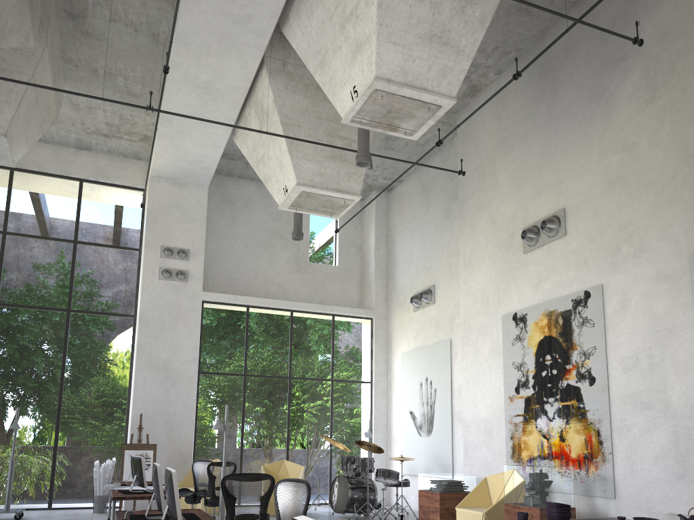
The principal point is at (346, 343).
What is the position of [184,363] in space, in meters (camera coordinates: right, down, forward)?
(-3.81, 0.50, 13.97)

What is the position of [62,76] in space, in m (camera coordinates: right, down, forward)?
(-5.41, -5.06, 11.30)

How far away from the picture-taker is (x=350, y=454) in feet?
115

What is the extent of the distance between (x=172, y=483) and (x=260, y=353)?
91.7ft

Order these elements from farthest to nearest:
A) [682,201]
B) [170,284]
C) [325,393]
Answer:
1. [325,393]
2. [170,284]
3. [682,201]

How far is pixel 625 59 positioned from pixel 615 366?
4.42 metres

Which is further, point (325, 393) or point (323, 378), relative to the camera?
point (323, 378)

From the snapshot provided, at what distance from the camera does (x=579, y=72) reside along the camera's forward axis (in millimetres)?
9406

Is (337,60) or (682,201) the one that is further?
(337,60)

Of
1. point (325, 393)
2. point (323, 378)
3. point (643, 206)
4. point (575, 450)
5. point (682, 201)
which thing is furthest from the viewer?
point (323, 378)

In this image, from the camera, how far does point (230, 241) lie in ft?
51.4

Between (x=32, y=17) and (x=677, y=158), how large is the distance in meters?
8.74

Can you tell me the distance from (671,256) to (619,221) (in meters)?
1.08

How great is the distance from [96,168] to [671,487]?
45.7 feet

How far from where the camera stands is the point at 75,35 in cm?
1051

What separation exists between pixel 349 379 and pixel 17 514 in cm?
2781

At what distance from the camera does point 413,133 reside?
851 centimetres

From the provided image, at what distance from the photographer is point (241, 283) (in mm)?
15611

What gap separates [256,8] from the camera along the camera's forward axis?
8757 millimetres

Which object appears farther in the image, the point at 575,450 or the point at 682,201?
the point at 575,450

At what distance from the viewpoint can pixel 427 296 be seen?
46.1 feet

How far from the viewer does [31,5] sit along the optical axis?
7.92 metres

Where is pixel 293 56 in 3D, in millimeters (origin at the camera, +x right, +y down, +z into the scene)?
(-939, -4990, 10371)
